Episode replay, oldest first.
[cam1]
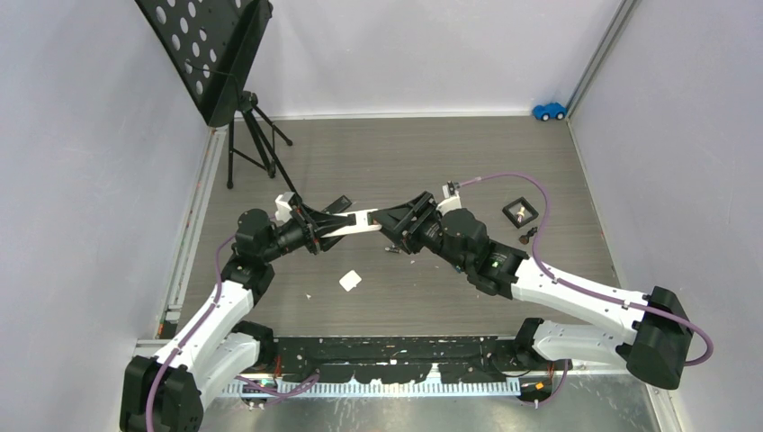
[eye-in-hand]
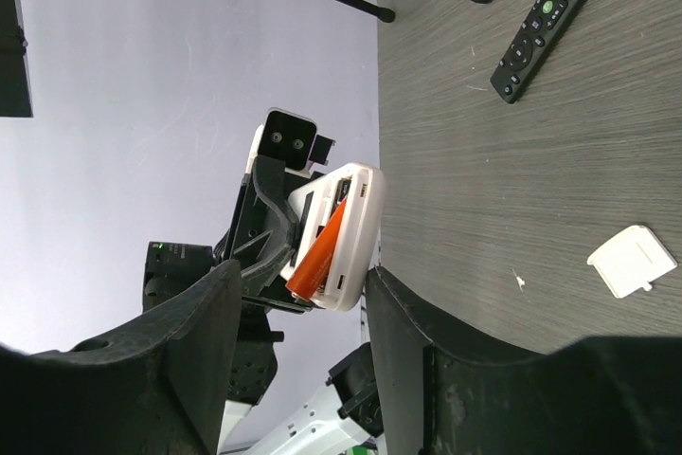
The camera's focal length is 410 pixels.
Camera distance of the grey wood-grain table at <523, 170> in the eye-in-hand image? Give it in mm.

The depth is 379 mm.

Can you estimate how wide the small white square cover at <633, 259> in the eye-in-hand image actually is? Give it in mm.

roughly 48 mm

